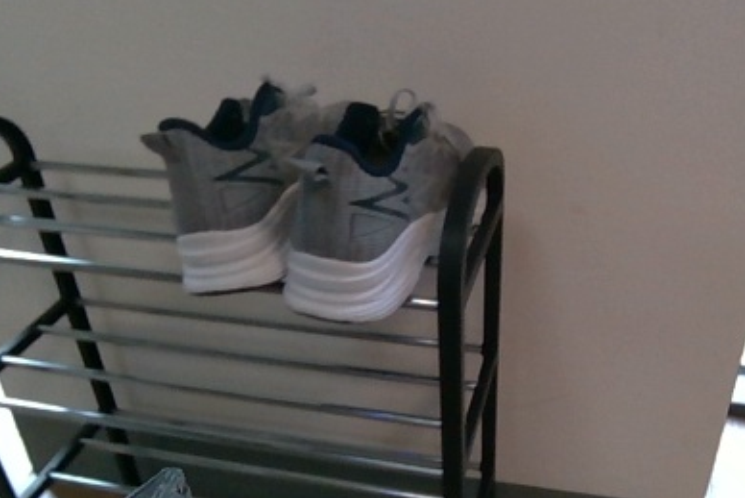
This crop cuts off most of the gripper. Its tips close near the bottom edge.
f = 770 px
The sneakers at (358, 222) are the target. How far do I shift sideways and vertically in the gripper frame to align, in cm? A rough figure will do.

Left 6 cm and down 10 cm.

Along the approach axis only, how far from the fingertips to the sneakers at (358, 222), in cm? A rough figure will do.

Around 34 cm.

